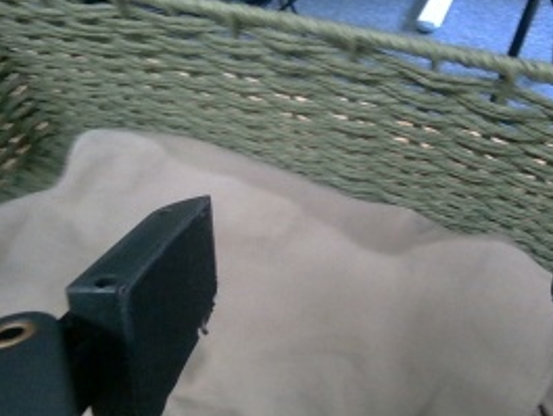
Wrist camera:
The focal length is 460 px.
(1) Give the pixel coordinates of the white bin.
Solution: I'd need a view that shows the white bin, and this one doesn't.
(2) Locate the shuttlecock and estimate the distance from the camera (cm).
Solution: I can't see the shuttlecock here.
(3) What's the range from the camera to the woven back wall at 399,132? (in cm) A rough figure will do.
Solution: 18 centimeters
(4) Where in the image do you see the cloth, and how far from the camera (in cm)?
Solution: 316,320, 20 centimeters
